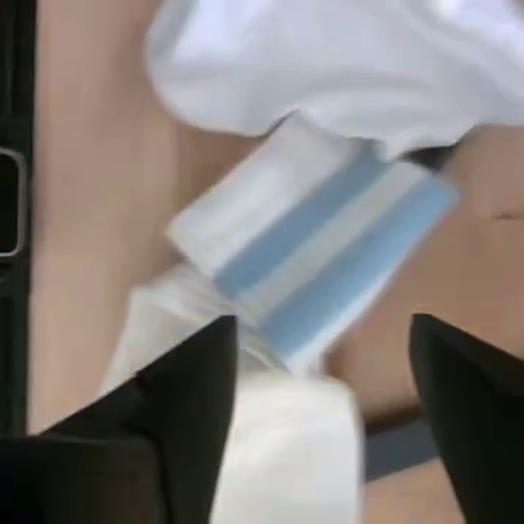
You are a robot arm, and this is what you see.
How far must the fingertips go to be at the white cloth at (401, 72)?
approximately 10.6 centimetres
